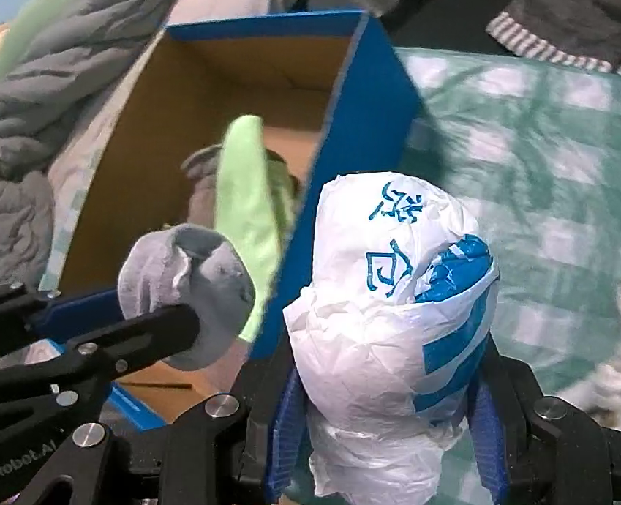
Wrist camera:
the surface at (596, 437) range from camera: 0.064 m
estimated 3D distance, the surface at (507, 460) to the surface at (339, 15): 0.279 m
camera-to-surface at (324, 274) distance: 0.095 m
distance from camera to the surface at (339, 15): 0.269 m
